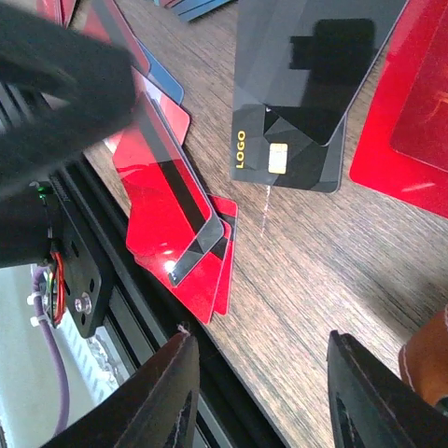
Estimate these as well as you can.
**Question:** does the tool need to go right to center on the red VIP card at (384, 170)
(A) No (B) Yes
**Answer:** B

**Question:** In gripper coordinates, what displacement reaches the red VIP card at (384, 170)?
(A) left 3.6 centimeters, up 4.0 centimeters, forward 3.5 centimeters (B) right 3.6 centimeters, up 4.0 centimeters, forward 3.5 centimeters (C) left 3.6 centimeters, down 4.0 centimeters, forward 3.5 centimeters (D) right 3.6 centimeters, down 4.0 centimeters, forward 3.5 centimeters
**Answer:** B

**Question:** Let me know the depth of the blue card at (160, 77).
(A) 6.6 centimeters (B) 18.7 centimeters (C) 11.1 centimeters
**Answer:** B

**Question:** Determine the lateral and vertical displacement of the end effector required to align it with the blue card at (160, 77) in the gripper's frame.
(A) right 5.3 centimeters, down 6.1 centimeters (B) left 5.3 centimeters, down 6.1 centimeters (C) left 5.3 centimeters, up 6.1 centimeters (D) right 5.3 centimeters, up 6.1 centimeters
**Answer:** C

